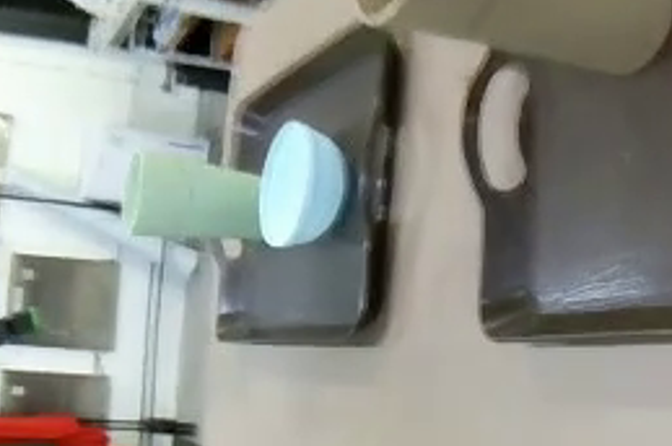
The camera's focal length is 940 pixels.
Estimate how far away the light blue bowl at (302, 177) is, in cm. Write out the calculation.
Actual size ≈ 10.6 cm
Opposite edges: (303, 123), (303, 242)
Size in the image = 242 - 123 = 119 px
Depth = focal length * actual size / size in the image = 940 * 10.6 / 119 = 83.7 cm
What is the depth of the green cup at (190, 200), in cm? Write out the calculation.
Actual size ≈ 7.8 cm
Opposite edges: (190, 159), (190, 237)
Size in the image = 237 - 159 = 78 px
Depth = focal length * actual size / size in the image = 940 * 7.8 / 78 = 94.0 cm
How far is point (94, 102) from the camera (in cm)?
419.8
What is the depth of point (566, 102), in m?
0.571
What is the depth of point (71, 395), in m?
4.149
